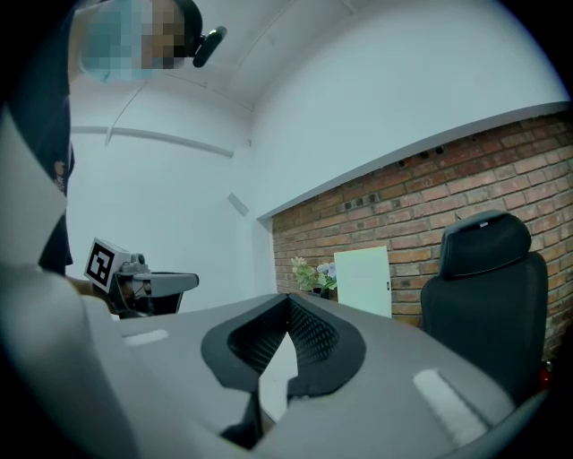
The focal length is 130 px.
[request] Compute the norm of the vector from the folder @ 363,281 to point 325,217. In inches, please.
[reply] 16.2 inches
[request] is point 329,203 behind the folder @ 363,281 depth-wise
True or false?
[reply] true
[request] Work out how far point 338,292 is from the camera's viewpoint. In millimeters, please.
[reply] 595 millimeters
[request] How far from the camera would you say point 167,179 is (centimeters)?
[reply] 80.4 centimeters
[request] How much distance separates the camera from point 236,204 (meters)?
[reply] 1.121 meters
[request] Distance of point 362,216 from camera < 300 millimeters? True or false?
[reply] false
